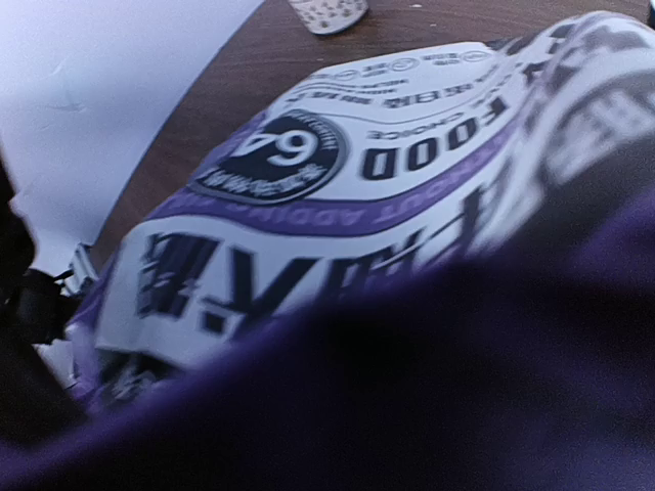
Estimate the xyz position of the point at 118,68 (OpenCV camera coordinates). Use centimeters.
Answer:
(-36.8, -30.0, 46.5)

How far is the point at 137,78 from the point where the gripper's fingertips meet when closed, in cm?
63.4

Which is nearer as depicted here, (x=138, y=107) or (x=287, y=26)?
(x=287, y=26)

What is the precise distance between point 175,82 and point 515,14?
1.820 feet

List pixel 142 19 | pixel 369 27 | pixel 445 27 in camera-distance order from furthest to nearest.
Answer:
pixel 142 19 > pixel 369 27 > pixel 445 27

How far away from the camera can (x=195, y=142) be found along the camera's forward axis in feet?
1.461

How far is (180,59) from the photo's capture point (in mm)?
537

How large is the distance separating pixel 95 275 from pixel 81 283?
50 mm

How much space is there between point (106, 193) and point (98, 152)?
78mm

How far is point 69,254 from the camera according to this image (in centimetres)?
52.4

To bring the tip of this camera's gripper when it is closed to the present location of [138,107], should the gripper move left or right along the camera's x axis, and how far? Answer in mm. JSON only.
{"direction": "left", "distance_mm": 346}

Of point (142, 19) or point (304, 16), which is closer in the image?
point (304, 16)

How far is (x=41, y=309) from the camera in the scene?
0.312 meters

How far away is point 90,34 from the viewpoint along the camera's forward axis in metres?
0.402

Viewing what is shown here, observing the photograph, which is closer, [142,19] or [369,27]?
[369,27]

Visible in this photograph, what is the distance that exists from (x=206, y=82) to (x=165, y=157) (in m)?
0.147

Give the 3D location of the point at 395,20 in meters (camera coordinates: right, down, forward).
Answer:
(0.076, -0.269, 0.358)

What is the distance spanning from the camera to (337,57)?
37.5 centimetres

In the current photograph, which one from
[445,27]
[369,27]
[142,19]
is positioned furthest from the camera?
[142,19]

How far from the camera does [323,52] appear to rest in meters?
0.392

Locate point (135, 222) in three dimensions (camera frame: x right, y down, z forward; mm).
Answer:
(-286, -30, 450)

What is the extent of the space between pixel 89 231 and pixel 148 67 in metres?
0.319

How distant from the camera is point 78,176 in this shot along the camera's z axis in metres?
0.484

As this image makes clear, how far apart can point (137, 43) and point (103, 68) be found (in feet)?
0.243

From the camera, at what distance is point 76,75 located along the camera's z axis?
1.366 feet

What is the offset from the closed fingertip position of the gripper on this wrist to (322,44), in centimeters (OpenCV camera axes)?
(-1.4, -31.1, 30.8)
